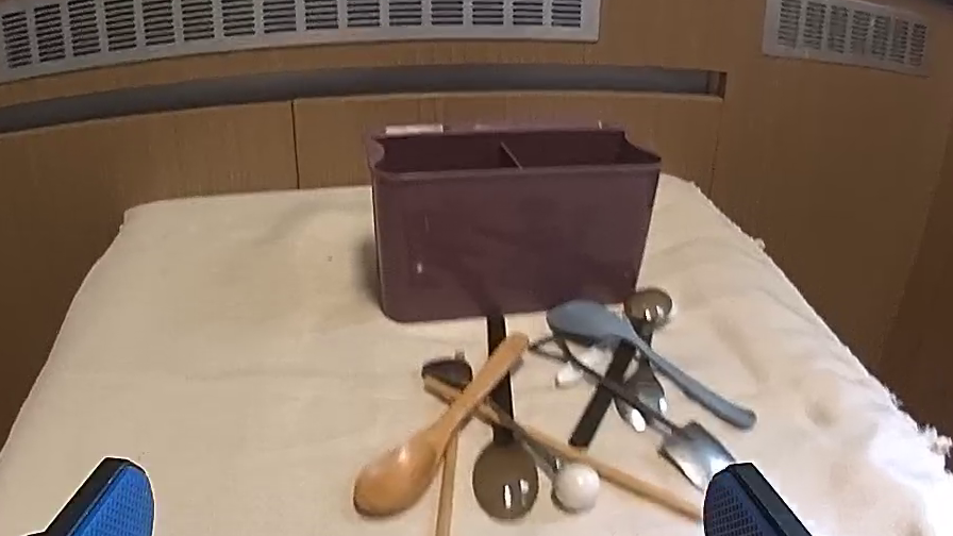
Input: How far from the camera would you say the wooden spoon at 390,483 is, in cm?
Output: ~29.5cm.
Input: Planning a pinch grasp on the dark purple organizer box: how wide is it, in cm?
Output: ~18.1cm.
